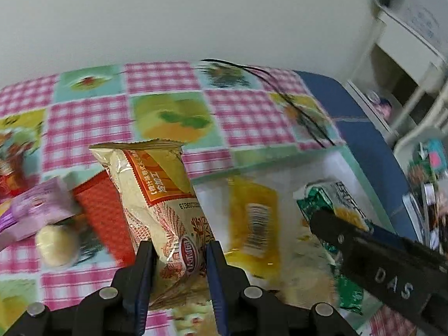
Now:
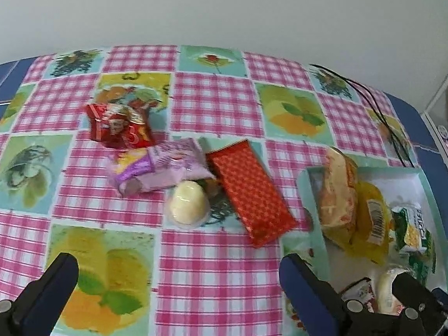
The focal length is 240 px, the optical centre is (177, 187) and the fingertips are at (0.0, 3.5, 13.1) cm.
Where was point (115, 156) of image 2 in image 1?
out of view
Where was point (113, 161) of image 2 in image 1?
out of view
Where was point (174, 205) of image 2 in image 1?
[43, 250]
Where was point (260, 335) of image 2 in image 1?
out of view
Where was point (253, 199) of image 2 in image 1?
[120, 229]
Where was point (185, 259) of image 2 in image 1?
[63, 300]
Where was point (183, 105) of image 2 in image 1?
[55, 141]
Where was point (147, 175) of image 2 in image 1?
[13, 226]
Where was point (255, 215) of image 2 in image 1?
[123, 246]
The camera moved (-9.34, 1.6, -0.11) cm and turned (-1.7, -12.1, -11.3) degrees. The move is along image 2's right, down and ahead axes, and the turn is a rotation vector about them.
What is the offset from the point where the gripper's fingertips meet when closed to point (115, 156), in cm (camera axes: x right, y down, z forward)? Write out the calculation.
Match in image 1: out of view, so can't triangulate
Estimated depth ≈ 24.6 cm
Right of the camera = (x − centre x) × depth / focal length = (115 − 177) × 24.6 / 240 = -6.4 cm
Down from the camera = (y − centre y) × depth / focal length = (156 − 187) × 24.6 / 240 = -3.2 cm
Offset = (right, down, depth) − fingertips = (-6.4, -3.2, 24.6) − (0.0, 3.5, 13.1) = (-6.4, -6.7, 11.5) cm
Is that point where the fingertips would close? no
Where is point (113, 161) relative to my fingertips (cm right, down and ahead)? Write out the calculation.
Match in image 1: out of view, so can't triangulate
Estimated depth ≈ 24.7 cm
Right of the camera ≈ -6.8 cm
Down from the camera ≈ -2.7 cm
Offset = (right, down, depth) − fingertips = (-6.8, -2.7, 24.7) − (0.0, 3.5, 13.1) = (-6.8, -6.2, 11.6) cm
Is that point where the fingertips would close? no
